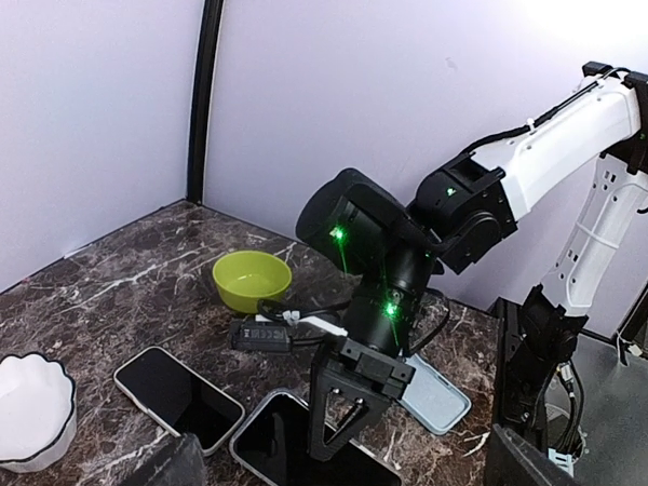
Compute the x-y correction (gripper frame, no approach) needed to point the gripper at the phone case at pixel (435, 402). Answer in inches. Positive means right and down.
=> (4.7, 9.8)
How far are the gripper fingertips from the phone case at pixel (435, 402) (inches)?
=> 15.0
